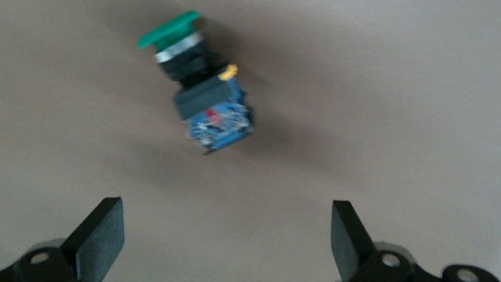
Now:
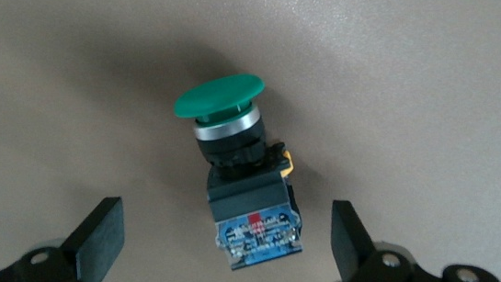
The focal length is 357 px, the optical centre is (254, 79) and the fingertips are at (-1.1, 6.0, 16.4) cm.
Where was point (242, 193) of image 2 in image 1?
[197, 96]
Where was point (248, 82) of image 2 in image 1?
[187, 13]
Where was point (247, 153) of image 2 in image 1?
[194, 65]
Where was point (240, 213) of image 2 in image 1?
[198, 111]
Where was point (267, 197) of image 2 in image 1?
[215, 96]
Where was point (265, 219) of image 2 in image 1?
[217, 112]
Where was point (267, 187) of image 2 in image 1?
[214, 88]
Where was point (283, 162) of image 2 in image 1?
[224, 67]
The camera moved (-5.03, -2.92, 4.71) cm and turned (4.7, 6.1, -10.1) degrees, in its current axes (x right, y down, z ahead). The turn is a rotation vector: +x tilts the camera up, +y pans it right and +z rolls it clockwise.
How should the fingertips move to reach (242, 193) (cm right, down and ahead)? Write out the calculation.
Match in image 1: (197, 96)
Lens distortion: small
With the camera's turn undone = (197, 96) rotated by (-4.7, -6.1, 10.1) degrees = (152, 112)
Shift in x = 152 − 242 = -90 px
Pixels from centre = 152 − 254 = -102 px
Depth = (focal length × move right − pixels from centre × move ahead) / shift = (357 × (-5.03) − (-102) × 4.71) / (-90) = (-1795.71 − (-480.42)) / (-90) = -1315.29 / (-90) = 14.6 cm
Right of the camera = (x − centre x) × depth / focal length = (242 − 254) × 14.6 / 357 = -0.5 cm
Down from the camera = (y − centre y) × depth / focal length = (193 − 79) × 14.6 / 357 = 4.7 cm
Offset = (right, down, depth) − fingertips = (-0.5, 4.7, 14.6) − (-1.1, 6.0, 16.4) = (0.6, -1.3, -1.8) cm
Between the fingers? maybe
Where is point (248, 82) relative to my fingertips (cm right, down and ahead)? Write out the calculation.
Match in image 1: (187, 13)
Lens distortion: small
With the camera's turn undone = (187, 13) rotated by (-4.7, -6.1, 10.1) degrees = (158, 27)
Shift in x = 158 − 248 = -90 px
Pixels from centre = 158 − 254 = -96 px
Depth = (focal length × move right − pixels from centre × move ahead) / shift = (357 × (-5.03) − (-96) × 4.71) / (-90) = (-1795.71 − (-452.16)) / (-90) = -1343.55 / (-90) = 14.9 cm
Right of the camera = (x − centre x) × depth / focal length = (248 − 254) × 14.9 / 357 = -0.3 cm
Down from the camera = (y − centre y) × depth / focal length = (82 − 79) × 14.9 / 357 = 0.1 cm
Offset = (right, down, depth) − fingertips = (-0.3, 0.1, 14.9) − (-1.1, 6.0, 16.4) = (0.8, -5.9, -1.5) cm
Between the fingers? no
